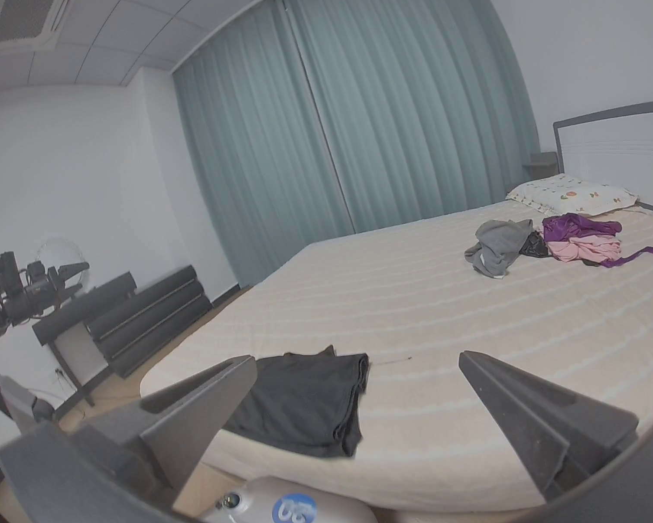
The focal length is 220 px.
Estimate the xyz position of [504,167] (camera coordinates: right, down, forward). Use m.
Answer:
(1.377, -0.724, 1.336)

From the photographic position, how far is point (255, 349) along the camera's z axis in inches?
25.19

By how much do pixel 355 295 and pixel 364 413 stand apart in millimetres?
443

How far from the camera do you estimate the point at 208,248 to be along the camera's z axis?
2448mm

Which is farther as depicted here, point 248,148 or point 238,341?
point 248,148

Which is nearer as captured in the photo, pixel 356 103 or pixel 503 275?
pixel 503 275

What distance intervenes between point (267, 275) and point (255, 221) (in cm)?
61.1

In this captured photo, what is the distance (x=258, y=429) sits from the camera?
0.368 m

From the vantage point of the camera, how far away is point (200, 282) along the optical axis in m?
2.328

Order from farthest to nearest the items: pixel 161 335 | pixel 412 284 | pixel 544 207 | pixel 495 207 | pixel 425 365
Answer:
pixel 161 335 > pixel 495 207 > pixel 544 207 > pixel 412 284 > pixel 425 365

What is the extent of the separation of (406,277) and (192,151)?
2732 millimetres

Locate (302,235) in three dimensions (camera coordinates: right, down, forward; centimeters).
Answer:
(-23.1, -25.1, 216.5)

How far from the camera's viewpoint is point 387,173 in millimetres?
1674

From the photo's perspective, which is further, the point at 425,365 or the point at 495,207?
the point at 495,207

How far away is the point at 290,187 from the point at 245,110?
90.7 centimetres

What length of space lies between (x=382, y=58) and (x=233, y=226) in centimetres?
217.7

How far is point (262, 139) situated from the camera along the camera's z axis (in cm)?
191.3

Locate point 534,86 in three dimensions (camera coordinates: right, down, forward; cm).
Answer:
(146.9, -125.2, 91.2)

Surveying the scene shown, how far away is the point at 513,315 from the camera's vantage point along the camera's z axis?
0.393 m

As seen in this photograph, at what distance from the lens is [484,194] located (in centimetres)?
146.1

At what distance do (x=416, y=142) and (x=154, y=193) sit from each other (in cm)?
266.4

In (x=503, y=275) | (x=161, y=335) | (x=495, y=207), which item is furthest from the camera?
(x=161, y=335)

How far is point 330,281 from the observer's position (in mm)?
950
